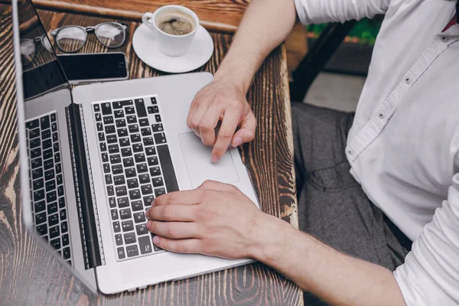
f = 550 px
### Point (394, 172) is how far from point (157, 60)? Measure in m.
Straight line: 0.478 m.

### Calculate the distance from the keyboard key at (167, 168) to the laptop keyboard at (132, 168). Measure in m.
approx 0.056 m

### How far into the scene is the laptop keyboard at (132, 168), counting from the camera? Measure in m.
The camera is 0.900 m from the laptop keyboard at (132, 168).

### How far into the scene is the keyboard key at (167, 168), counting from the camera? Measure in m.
It's about 0.910 m away.

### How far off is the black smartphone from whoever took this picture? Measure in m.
Roughly 0.982 m.

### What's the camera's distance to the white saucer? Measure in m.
1.013 m.

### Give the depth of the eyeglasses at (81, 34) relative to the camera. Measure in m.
It's 1.018 m away.

